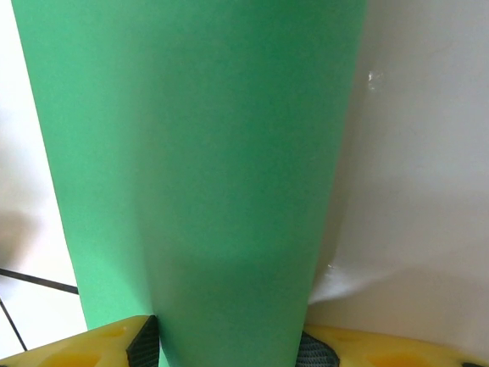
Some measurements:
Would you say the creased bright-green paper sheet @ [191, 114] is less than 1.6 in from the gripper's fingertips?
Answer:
nope
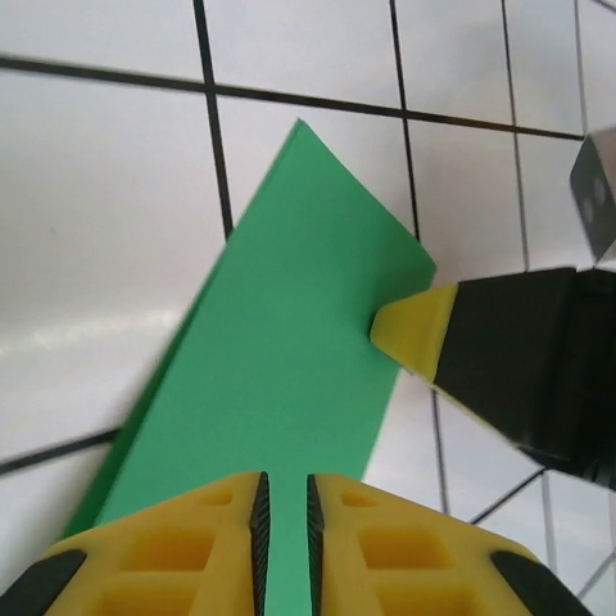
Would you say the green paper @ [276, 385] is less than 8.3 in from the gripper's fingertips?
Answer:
yep
